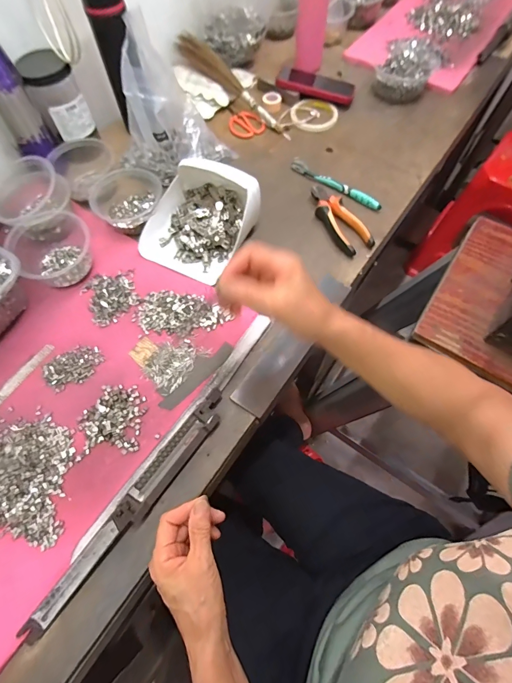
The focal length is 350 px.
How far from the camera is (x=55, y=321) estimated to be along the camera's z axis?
51.2 centimetres

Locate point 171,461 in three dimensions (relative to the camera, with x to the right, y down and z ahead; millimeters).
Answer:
(-102, 145, 424)

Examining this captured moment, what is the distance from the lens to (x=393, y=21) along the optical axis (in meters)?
0.894

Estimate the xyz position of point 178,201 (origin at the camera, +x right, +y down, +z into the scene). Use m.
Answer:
(-0.131, -0.238, 0.596)

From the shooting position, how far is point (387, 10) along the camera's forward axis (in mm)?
958

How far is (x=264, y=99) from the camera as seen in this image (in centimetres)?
73.6

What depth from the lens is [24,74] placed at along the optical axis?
55.0 centimetres

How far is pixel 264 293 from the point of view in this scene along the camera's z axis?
1.093 ft

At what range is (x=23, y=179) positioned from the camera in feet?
1.865

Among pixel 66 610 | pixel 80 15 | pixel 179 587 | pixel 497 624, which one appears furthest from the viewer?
pixel 80 15

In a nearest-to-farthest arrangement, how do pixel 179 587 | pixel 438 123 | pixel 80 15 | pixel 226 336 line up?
pixel 179 587 < pixel 226 336 < pixel 80 15 < pixel 438 123

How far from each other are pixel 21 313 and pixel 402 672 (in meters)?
0.589

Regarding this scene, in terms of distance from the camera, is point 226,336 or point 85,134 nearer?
point 226,336

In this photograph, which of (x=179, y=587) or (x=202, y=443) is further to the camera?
(x=202, y=443)

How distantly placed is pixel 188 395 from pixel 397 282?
1.181m

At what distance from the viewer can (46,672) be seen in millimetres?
350

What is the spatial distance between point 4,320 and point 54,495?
0.817 feet

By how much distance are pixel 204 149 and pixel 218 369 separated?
43.4 centimetres

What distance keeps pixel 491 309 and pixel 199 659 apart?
0.594 metres

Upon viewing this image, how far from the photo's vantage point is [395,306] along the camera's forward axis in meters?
0.980

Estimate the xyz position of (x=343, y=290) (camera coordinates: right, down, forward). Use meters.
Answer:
(0.132, -0.077, 0.533)

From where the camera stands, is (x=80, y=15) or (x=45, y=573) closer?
(x=45, y=573)

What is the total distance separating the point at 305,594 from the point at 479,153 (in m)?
1.699
